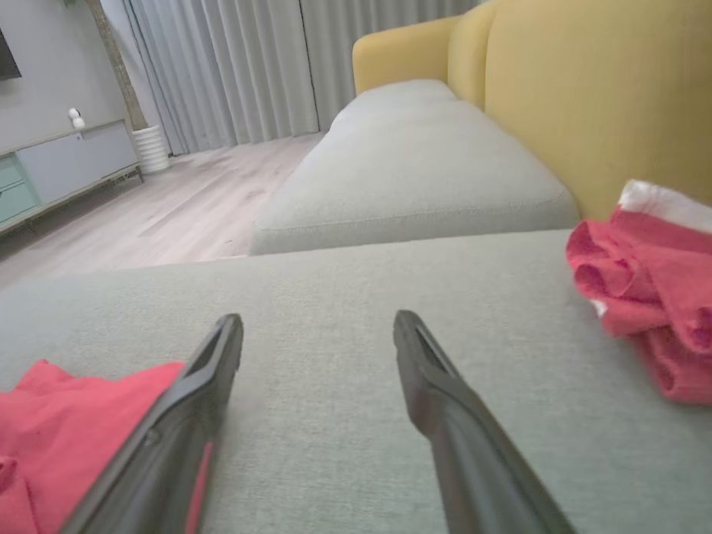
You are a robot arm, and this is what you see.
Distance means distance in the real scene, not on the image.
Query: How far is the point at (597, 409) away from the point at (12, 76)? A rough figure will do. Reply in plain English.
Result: roughly 3.2 m
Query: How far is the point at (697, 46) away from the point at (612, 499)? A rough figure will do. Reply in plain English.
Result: roughly 0.5 m
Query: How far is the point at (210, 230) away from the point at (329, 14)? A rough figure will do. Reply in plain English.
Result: roughly 2.6 m
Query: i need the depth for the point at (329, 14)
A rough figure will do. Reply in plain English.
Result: Close to 3.3 m.
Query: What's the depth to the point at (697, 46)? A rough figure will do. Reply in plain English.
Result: 0.4 m or so.
